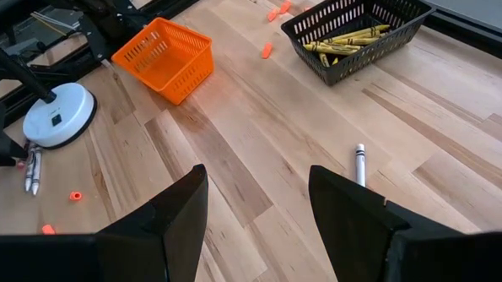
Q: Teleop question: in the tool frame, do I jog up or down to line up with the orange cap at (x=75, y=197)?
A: The gripper should go down.
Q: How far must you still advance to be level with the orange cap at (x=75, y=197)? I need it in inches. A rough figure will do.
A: Close to 9 in.
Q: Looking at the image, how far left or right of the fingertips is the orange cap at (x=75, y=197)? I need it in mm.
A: Best guess: 244 mm left.
